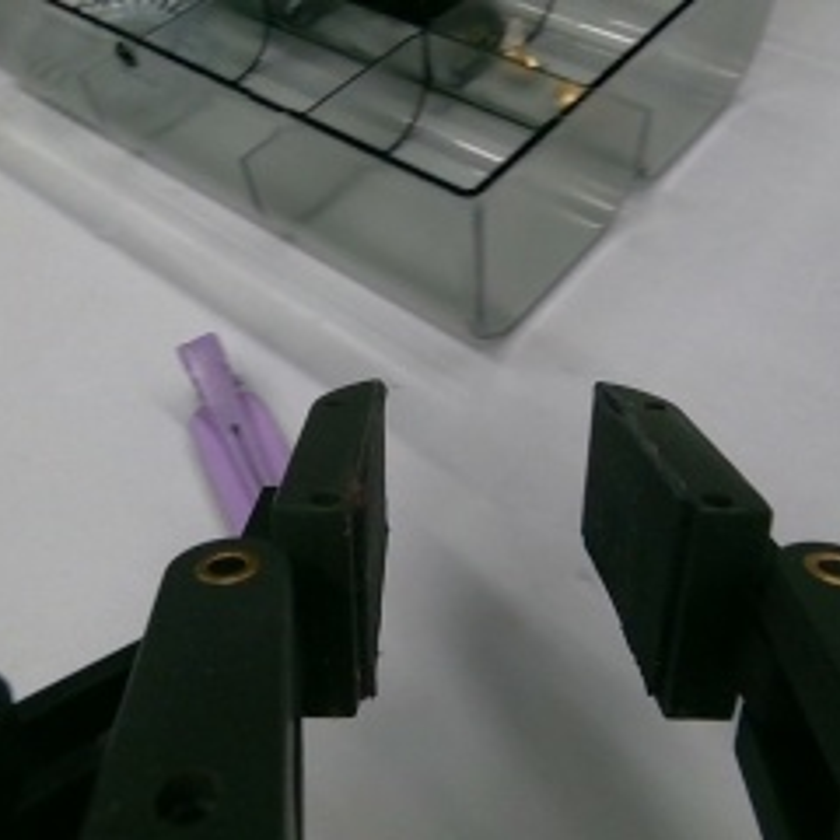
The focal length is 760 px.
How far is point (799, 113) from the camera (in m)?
0.194
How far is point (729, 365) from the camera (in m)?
0.152
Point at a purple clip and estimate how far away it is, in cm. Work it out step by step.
Pixel: (232, 428)
Endpoints: (197, 445), (267, 413)
Span in pixels = sqrt((267 - 197)^2 + (445 - 413)^2) = 77 px
True span: about 1.4 cm
Distance from the camera = focal length * true span / span in pixels = 760 * 1.4 / 77 = 13.8 cm
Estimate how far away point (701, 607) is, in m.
0.072
